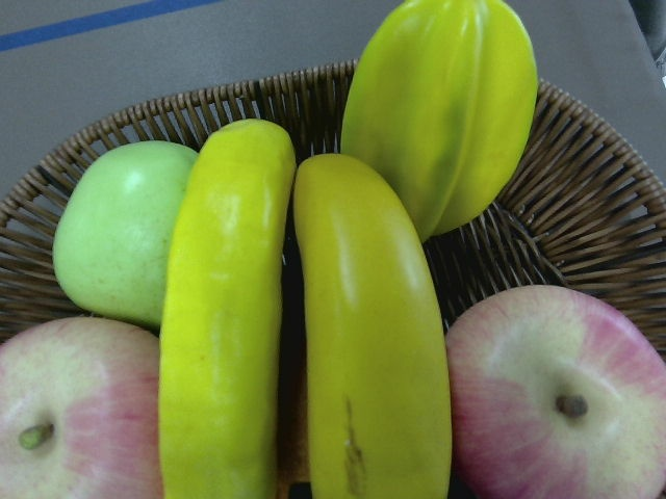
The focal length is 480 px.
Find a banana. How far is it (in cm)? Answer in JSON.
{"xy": [378, 373], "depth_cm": 12.4}
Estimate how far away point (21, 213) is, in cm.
21.3
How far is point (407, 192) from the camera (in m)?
0.181
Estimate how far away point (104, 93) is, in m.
0.266
